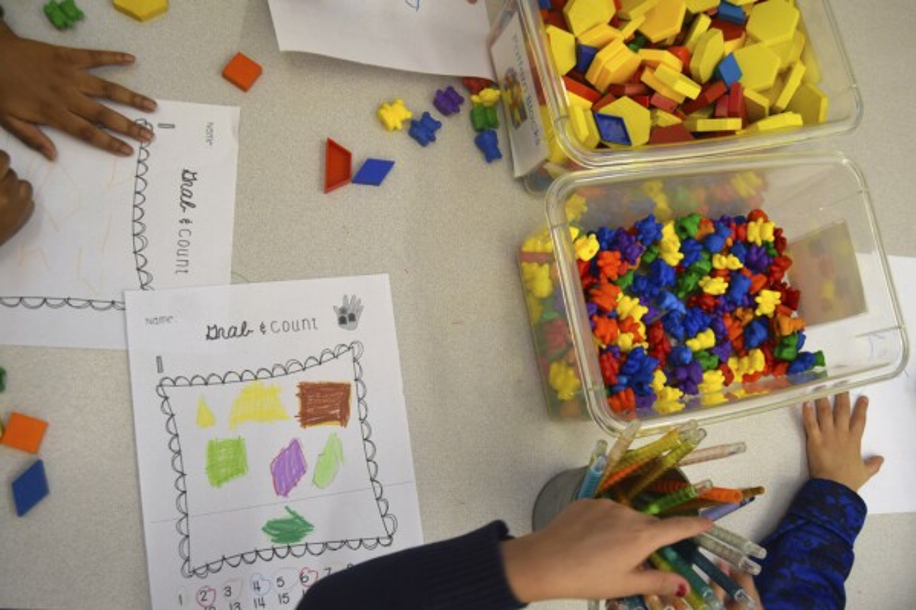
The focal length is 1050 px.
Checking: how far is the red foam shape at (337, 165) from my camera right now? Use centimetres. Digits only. 85.9
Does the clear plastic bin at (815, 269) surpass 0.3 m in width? no
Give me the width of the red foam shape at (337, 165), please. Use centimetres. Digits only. 2.2
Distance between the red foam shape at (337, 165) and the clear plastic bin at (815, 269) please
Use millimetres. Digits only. 437
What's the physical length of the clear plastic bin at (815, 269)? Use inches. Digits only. 12.3
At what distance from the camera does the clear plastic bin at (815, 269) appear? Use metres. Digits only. 0.946
